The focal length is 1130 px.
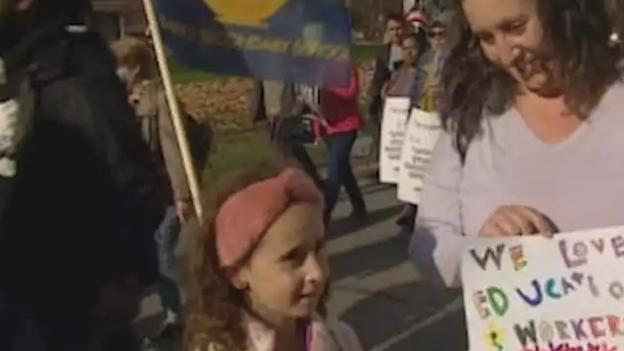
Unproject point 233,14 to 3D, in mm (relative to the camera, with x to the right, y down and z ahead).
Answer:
(-219, -453, 3234)

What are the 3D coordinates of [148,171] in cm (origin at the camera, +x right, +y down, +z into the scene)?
(-54, -1, 385)

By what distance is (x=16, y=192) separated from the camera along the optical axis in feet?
11.9

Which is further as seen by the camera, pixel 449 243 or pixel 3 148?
pixel 3 148

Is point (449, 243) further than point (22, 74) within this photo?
No

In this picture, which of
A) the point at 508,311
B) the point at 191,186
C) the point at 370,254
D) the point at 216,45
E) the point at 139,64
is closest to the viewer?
the point at 508,311

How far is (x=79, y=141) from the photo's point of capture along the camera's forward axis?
3660 mm

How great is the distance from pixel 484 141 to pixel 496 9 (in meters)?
0.30

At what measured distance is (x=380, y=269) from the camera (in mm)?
7481

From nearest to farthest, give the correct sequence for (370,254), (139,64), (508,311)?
(508,311) → (139,64) → (370,254)

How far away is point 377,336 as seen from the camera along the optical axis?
600 cm

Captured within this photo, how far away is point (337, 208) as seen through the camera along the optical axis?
9.63m

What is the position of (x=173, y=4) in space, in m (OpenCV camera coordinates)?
(-0.37, -0.46, 3.12)

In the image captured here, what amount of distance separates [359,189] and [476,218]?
24.9ft

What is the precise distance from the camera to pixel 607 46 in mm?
2333

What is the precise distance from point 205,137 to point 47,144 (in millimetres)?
2718

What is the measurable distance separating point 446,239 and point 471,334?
1.06 ft

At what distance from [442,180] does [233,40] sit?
932mm

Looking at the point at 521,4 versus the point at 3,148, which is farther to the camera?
the point at 3,148

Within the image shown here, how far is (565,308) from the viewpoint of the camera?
84.5 inches

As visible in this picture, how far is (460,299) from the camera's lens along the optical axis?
21.0 ft

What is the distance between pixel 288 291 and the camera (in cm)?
229

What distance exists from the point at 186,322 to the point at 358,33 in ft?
140
